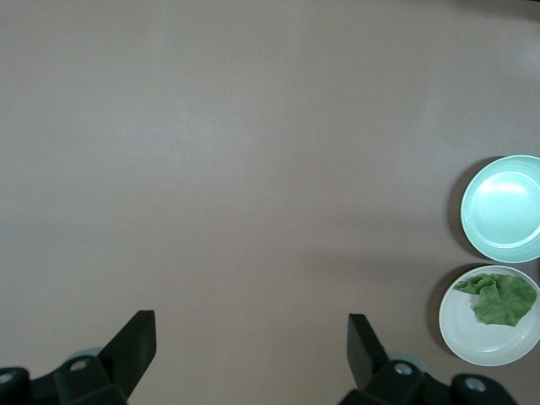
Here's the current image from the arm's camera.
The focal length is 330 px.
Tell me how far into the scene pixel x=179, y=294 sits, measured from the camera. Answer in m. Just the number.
0.647
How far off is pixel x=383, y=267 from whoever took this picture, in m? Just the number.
0.631
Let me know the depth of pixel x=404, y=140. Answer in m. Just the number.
0.608
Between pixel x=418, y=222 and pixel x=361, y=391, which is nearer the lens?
pixel x=361, y=391
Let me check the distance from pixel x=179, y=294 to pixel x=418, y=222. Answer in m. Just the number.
0.485
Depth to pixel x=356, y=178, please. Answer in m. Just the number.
0.617
